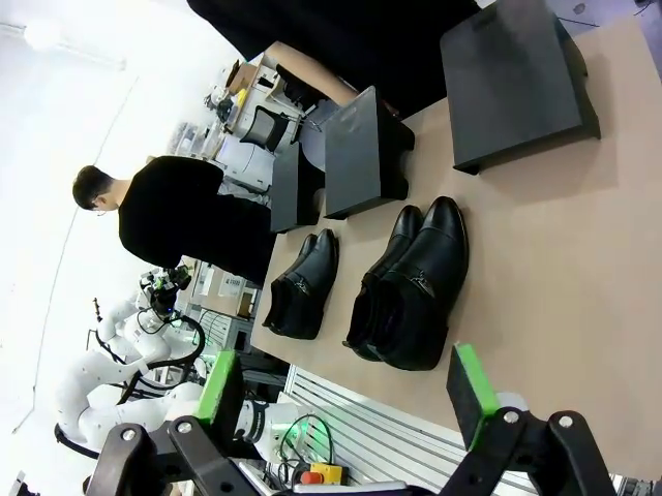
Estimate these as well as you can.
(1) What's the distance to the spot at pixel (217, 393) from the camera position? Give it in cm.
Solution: about 11.0 centimetres
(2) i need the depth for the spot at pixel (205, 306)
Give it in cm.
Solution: about 262.0 centimetres
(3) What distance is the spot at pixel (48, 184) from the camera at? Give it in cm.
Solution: about 372.6 centimetres
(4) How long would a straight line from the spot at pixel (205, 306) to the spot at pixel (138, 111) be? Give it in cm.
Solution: about 382.6 centimetres
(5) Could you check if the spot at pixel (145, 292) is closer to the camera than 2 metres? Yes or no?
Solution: yes
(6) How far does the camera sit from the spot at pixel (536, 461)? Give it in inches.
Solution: about 3.3 inches
